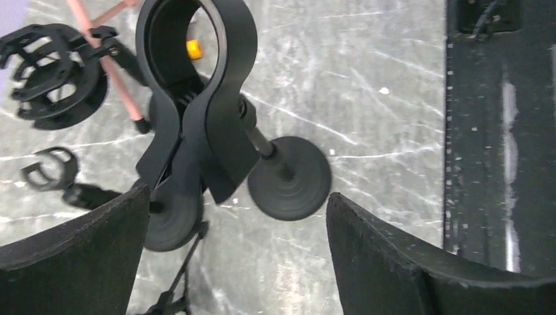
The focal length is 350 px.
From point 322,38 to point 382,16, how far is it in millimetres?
87

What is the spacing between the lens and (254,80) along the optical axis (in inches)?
19.76

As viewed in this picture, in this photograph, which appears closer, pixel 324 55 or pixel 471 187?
pixel 471 187

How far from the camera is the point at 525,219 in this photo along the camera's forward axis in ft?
1.340

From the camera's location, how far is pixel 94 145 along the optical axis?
0.519 metres

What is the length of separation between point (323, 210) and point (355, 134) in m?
0.107

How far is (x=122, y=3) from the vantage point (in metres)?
0.526

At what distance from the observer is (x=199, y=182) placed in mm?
168

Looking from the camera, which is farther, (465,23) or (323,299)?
(465,23)

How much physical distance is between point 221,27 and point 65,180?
9.50 inches

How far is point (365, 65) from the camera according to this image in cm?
48.2

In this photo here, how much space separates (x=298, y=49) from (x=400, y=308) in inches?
18.26

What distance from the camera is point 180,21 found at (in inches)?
5.95

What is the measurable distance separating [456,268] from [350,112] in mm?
410

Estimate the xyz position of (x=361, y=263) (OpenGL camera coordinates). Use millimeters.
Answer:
(24, -31, -104)

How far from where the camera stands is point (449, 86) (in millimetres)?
458

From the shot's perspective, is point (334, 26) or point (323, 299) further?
point (334, 26)

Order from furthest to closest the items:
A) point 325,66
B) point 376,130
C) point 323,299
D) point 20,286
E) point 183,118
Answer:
point 325,66 > point 376,130 > point 323,299 > point 183,118 > point 20,286

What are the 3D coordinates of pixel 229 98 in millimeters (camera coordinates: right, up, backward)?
(-21, 26, -153)

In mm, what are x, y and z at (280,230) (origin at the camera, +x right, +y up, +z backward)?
(2, -94, -450)

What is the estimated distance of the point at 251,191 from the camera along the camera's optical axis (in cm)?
46.1

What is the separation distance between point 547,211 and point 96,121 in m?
0.608

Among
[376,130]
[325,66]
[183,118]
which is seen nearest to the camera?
[183,118]
